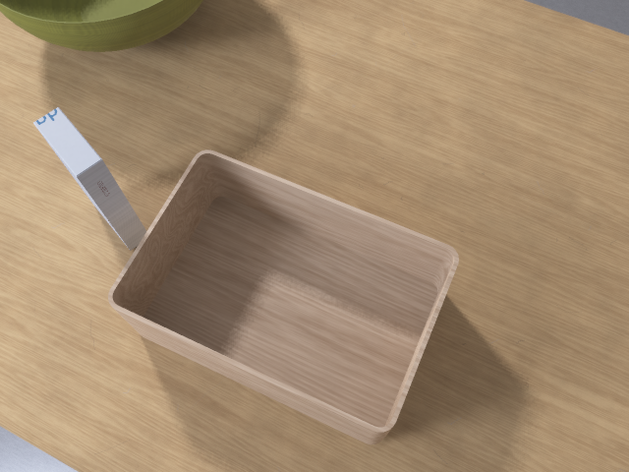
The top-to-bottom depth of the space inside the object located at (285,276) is 3.0 in.
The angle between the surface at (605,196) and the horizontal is 0°.
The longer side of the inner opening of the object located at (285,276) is 8.9 in.
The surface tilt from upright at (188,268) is 90°.
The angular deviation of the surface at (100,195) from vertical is 0°.
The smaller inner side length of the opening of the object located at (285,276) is 5.7 in.
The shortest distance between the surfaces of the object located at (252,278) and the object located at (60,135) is 1.3 in.
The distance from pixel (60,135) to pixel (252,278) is 7.8 in.
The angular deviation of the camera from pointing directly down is 25°.
